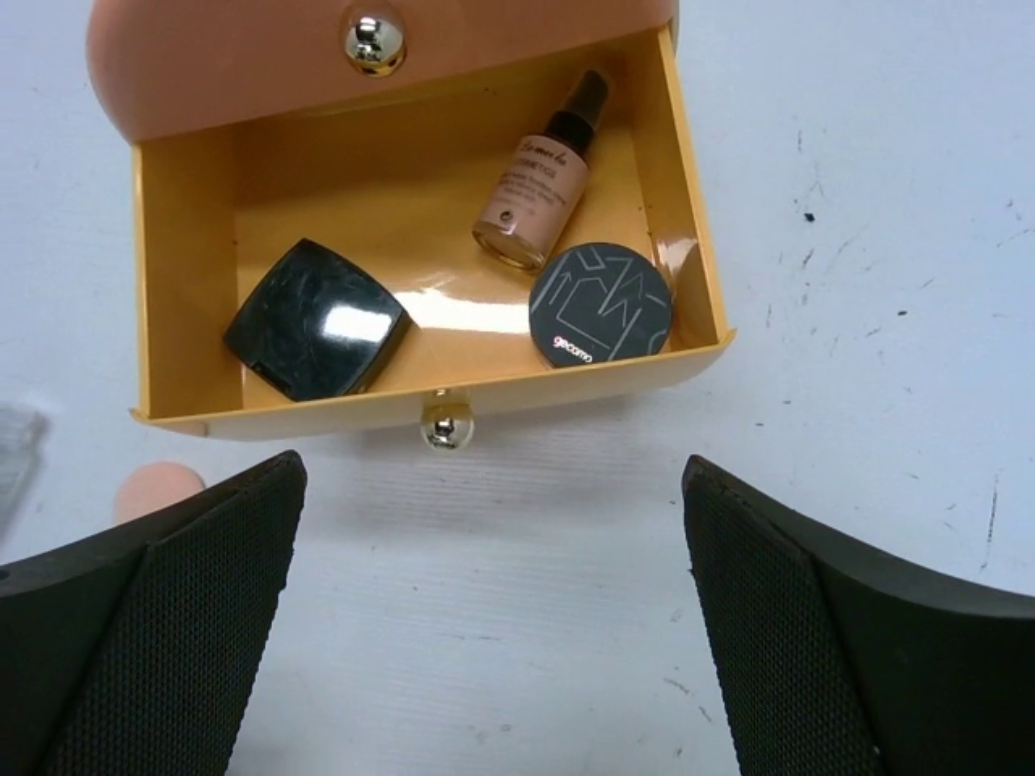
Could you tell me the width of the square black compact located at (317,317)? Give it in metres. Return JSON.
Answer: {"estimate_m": 0.071}
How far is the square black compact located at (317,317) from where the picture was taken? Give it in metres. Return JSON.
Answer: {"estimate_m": 0.287}
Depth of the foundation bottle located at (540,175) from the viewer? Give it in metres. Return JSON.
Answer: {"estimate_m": 0.284}
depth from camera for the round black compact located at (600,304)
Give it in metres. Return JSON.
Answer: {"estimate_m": 0.273}
